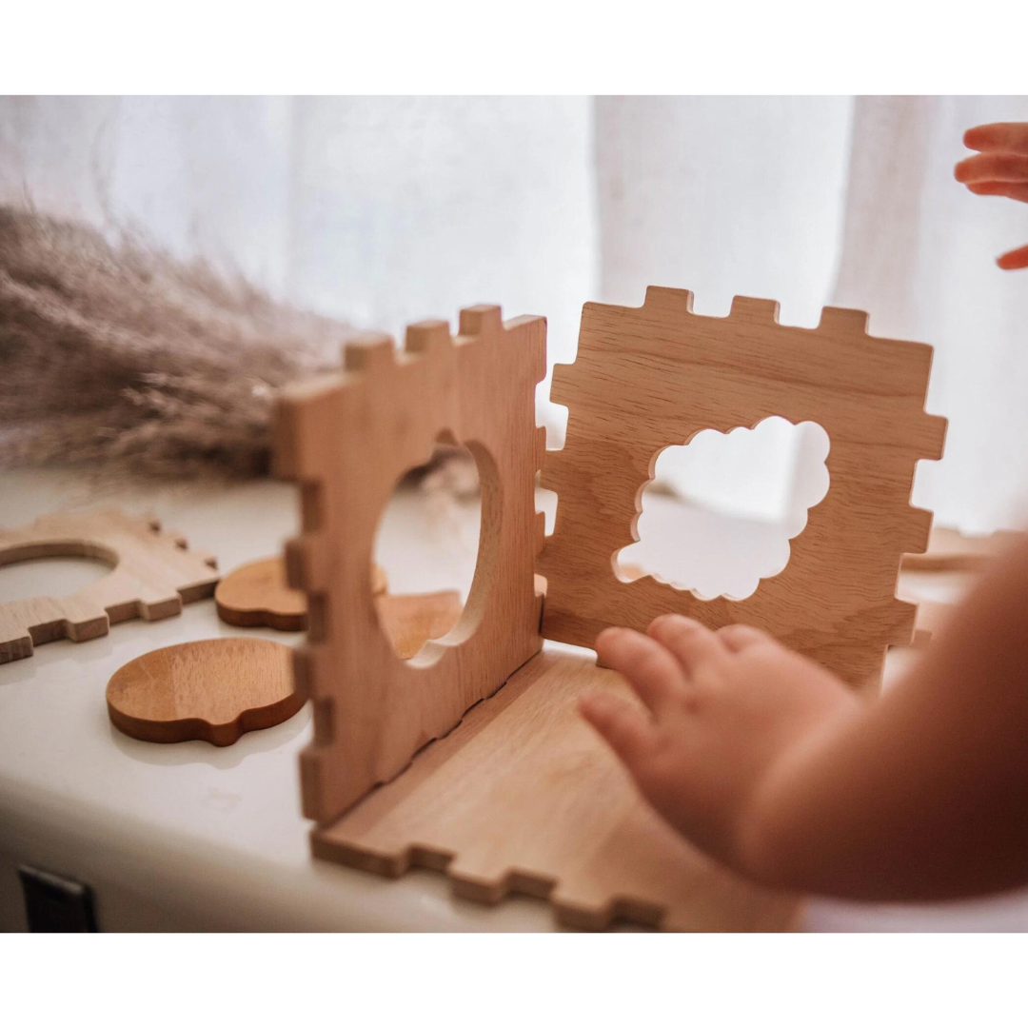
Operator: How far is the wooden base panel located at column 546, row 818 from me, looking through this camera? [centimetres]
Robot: 55.6
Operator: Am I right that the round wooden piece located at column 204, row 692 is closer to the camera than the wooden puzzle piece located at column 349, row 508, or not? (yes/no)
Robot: no
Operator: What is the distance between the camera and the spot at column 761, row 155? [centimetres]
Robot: 94.9
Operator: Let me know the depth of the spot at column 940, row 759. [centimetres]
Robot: 47.0
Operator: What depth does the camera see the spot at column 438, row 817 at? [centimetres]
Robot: 55.6
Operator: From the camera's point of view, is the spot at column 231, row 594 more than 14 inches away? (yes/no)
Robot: yes
